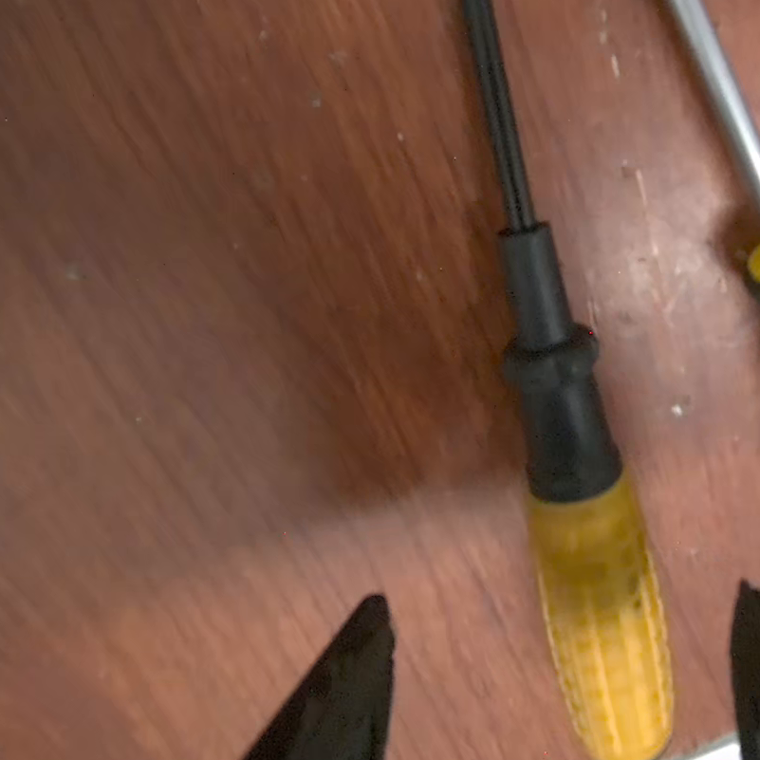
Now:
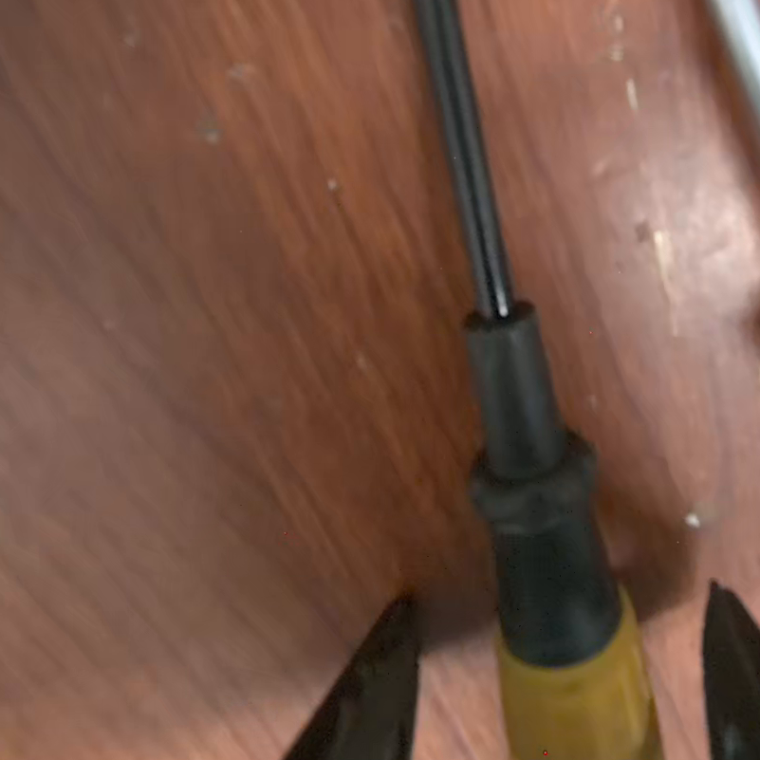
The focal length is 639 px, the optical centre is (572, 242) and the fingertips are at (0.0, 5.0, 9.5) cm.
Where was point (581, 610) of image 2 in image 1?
[591, 456]
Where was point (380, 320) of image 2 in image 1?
[433, 242]
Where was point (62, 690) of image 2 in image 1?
[181, 555]
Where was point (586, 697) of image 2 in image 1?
[597, 525]
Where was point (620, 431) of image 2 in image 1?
[617, 332]
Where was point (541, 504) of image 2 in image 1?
[555, 371]
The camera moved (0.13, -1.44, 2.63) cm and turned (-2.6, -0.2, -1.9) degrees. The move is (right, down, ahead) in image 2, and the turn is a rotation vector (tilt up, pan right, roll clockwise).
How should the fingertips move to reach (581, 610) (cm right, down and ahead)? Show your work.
Match in image 1: (591, 456)
Lens distortion: small
With the camera's turn undone = (591, 456) rotated by (2.6, 0.2, 1.9) degrees = (586, 425)
Shift in y = 425 - 610 = -185 px
Pixels from centre = 425 - 242 = 183 px
Depth = (focal length * move down - pixels from centre * move ahead) / shift = (639 * (-1.44) - 183 * 2.63) / (-185) = (-920.16 - 481.29) / (-185) = -1401.45 / (-185) = 7.6 cm
Right of the camera: about 0.1 cm
Down from the camera: about 4.1 cm
Offset = (right, down, depth) - fingertips = (0.1, 4.1, 7.6) - (0.0, 5.0, 9.5) = (0.1, -0.9, -1.9) cm
Between the fingers? maybe
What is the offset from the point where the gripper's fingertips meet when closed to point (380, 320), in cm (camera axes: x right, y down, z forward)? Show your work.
Match in image 1: (433, 242)
Lens distortion: small
With the camera's turn undone = (433, 242) rotated by (2.6, 0.2, 1.9) degrees = (436, 208)
Shift in y = 208 - 320 = -112 px
Pixels from centre = 208 - 242 = -34 px
Depth = (focal length * move down - pixels from centre * move ahead) / shift = (639 * (-1.44) - (-34) * 2.63) / (-112) = (-920.16 - (-89.42)) / (-112) = -830.74 / (-112) = 7.4 cm
Right of the camera = (x - centre x) * depth / focal length = (380 - 572) * 7.4 / 639 = -2.2 cm
Down from the camera = (y - centre y) * depth / focal length = (320 - 242) * 7.4 / 639 = 0.9 cm
Offset = (right, down, depth) - fingertips = (-2.2, 0.9, 7.4) - (0.0, 5.0, 9.5) = (-2.2, -4.1, -2.1) cm
Between the fingers? no
